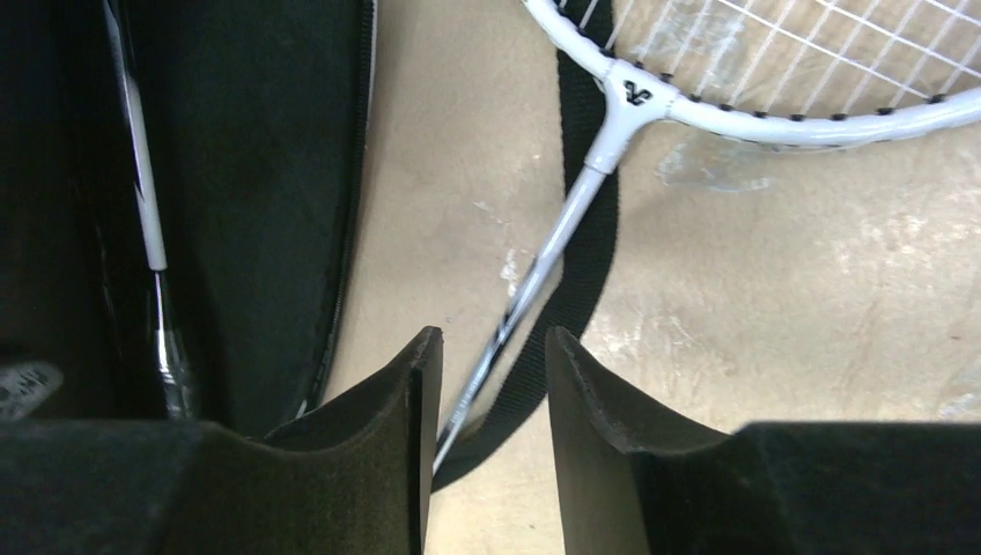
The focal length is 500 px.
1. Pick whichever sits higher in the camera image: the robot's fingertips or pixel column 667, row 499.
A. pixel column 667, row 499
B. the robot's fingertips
B. the robot's fingertips
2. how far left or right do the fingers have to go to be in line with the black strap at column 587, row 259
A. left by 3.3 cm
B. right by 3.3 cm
B. right by 3.3 cm
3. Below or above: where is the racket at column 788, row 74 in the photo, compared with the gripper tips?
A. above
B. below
A. above
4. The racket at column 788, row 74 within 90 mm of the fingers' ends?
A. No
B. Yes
A. No
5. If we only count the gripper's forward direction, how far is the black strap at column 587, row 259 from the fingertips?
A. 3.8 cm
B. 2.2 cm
A. 3.8 cm
